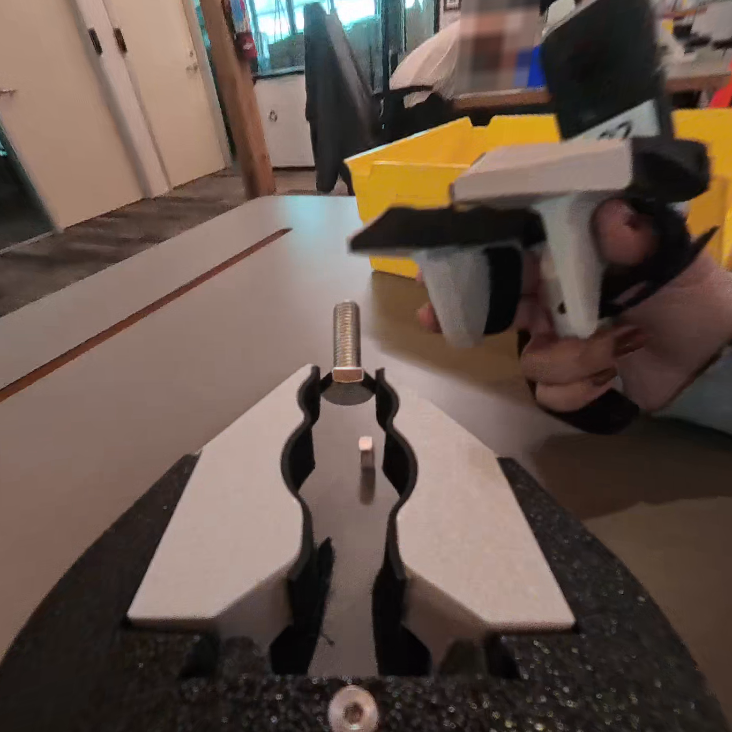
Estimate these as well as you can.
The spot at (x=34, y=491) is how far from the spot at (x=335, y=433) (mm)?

181

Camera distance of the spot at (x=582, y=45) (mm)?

220

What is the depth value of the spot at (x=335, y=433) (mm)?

260

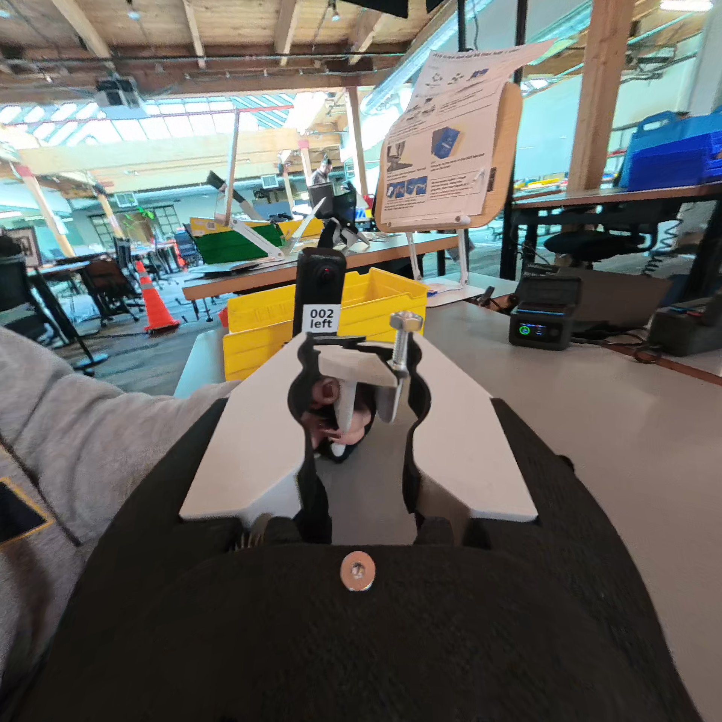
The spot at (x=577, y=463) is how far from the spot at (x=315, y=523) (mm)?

221

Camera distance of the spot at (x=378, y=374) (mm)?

169

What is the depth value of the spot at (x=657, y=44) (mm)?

3048

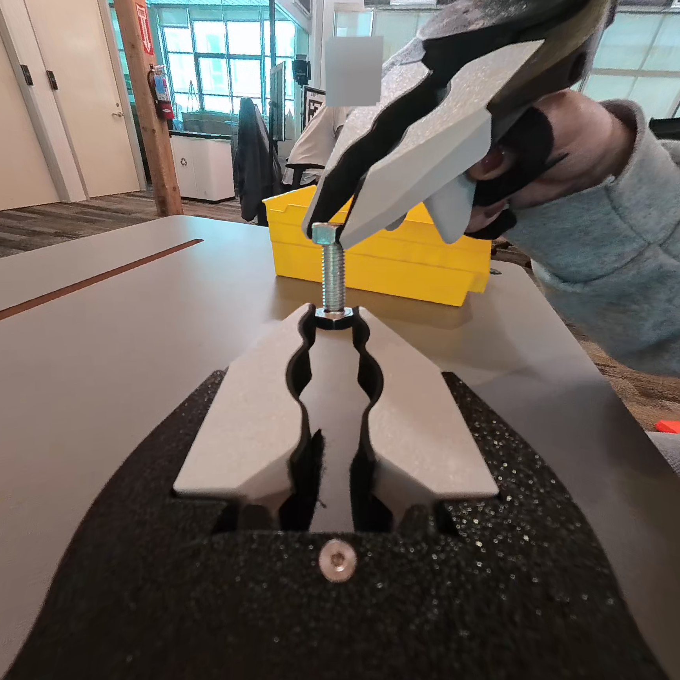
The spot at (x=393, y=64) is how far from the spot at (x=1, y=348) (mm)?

369

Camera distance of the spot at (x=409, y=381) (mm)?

90

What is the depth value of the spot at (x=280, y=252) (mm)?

440

